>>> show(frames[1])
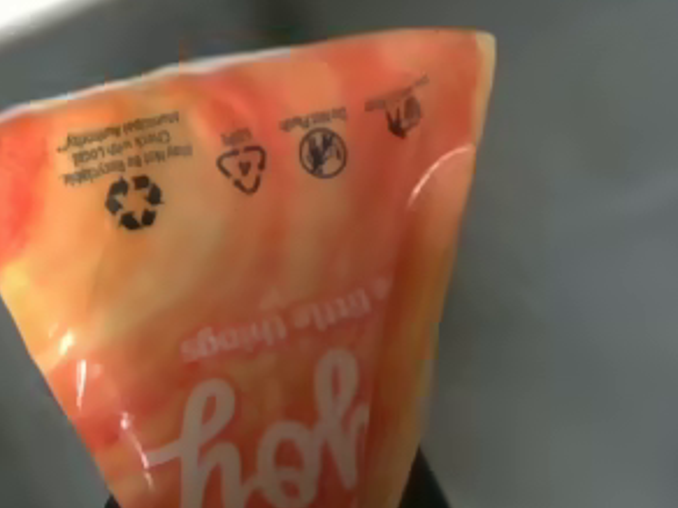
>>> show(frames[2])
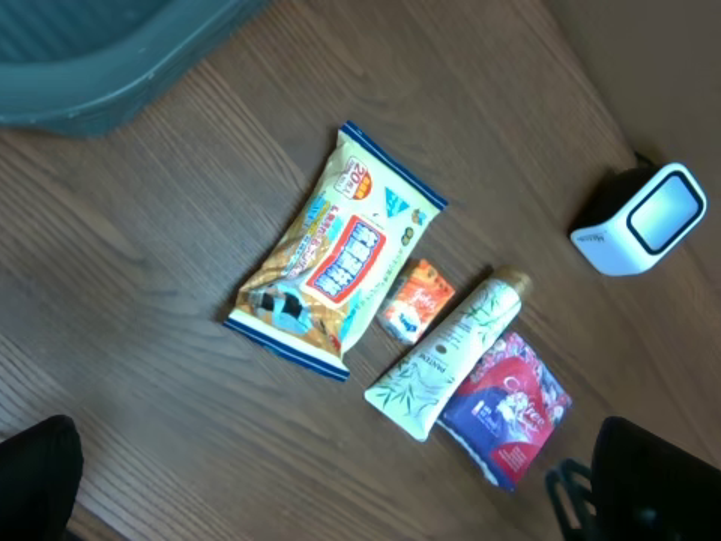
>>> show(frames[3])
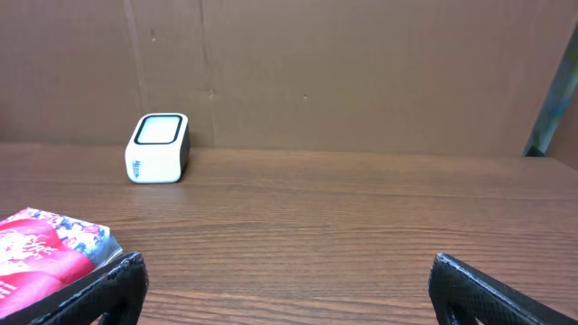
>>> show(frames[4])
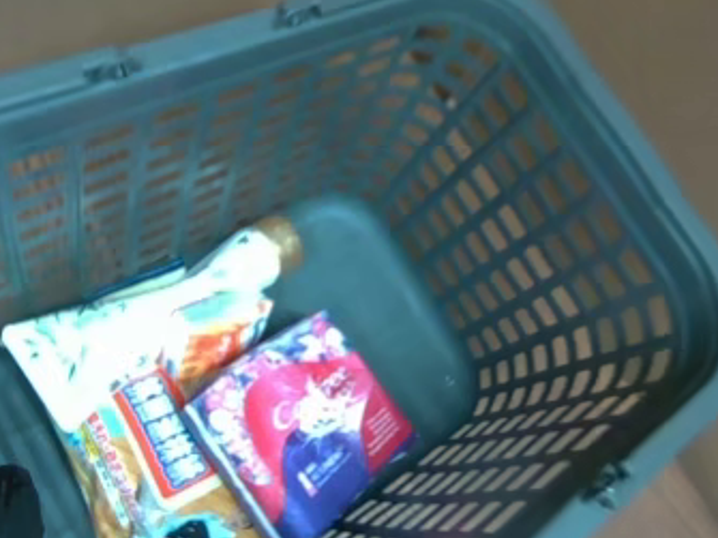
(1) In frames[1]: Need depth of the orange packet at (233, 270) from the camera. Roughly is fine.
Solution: 65 mm
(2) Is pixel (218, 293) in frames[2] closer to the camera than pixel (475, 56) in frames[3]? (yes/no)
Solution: Yes
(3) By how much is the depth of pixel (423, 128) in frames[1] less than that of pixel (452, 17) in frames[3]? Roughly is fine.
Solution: 452 mm
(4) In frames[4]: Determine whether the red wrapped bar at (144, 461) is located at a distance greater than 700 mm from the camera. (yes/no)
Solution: No
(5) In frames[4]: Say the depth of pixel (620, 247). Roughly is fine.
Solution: 430 mm
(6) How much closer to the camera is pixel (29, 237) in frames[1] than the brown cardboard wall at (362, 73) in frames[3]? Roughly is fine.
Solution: 506 mm
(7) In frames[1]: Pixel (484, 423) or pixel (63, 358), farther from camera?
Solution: Pixel (484, 423)
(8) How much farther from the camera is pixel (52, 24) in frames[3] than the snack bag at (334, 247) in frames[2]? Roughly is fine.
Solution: 113 mm
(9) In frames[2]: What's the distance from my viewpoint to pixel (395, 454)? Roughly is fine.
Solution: 527 mm
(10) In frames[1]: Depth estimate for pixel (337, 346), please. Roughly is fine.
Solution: 68 mm
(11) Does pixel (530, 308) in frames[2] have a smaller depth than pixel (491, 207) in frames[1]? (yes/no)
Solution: No
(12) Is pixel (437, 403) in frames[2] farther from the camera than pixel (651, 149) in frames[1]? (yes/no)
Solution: Yes
